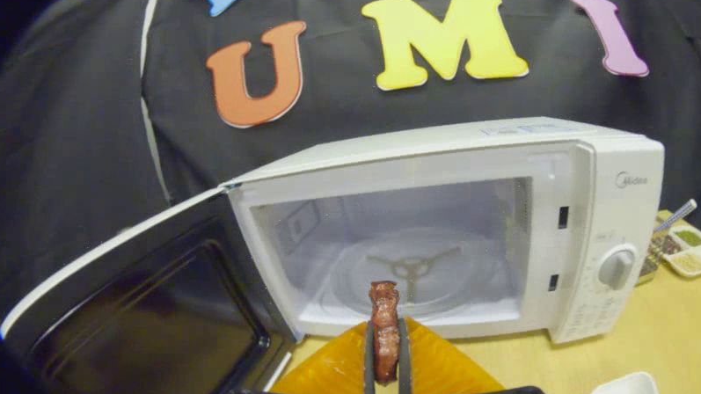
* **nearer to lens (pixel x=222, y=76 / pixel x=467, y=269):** pixel x=467, y=269
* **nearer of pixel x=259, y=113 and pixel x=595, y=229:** pixel x=595, y=229
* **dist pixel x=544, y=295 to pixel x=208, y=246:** 34.9 cm
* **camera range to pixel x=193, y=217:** 23.0 cm
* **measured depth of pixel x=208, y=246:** 24.9 cm
